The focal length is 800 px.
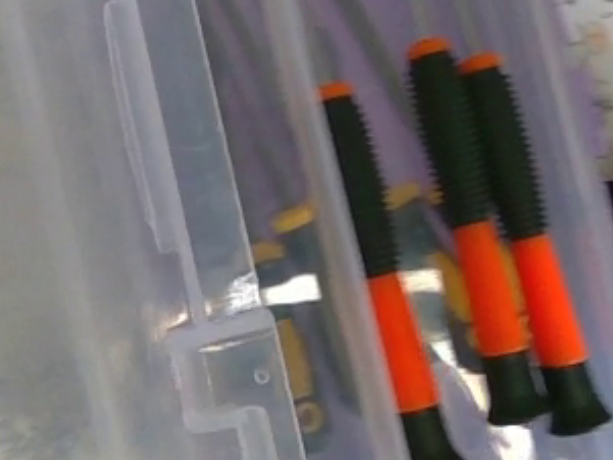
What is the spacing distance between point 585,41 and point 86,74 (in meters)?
0.225

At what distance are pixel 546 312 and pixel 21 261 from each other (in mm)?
188

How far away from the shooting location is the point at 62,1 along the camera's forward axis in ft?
1.005

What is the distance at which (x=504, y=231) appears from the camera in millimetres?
257

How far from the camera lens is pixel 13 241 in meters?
0.294

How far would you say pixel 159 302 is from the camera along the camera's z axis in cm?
30.7

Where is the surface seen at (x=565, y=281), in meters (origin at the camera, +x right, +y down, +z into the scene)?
(0.090, 0.018, 0.281)

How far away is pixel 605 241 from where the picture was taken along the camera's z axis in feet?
0.906

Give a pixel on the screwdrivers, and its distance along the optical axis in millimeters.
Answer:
(483,263), 251 millimeters

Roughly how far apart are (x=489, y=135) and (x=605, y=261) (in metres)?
0.064

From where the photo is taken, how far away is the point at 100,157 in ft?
1.003

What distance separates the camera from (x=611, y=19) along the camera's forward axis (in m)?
0.374

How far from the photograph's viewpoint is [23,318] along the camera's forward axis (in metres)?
0.293

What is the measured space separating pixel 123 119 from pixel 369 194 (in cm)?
11.4

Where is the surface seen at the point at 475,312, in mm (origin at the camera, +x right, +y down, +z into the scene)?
(53, 26, 254)
